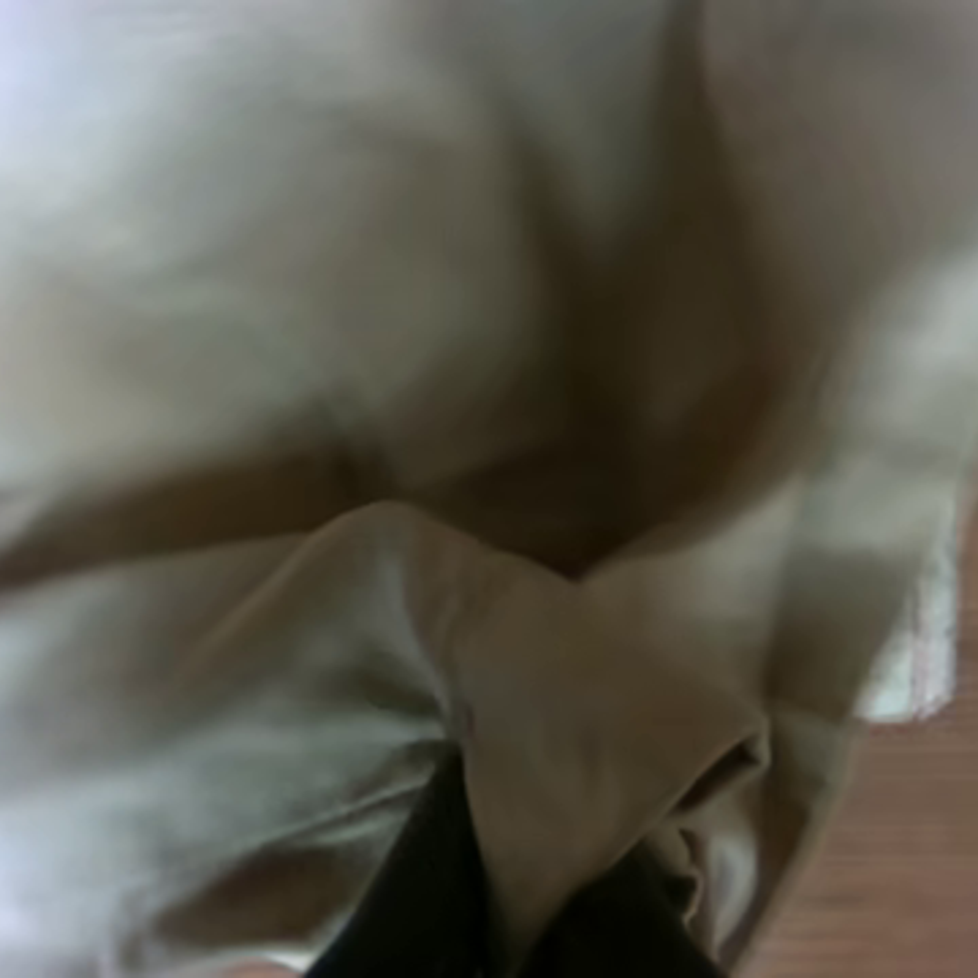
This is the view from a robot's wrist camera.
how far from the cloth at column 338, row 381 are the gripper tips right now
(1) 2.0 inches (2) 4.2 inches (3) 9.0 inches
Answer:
(2)
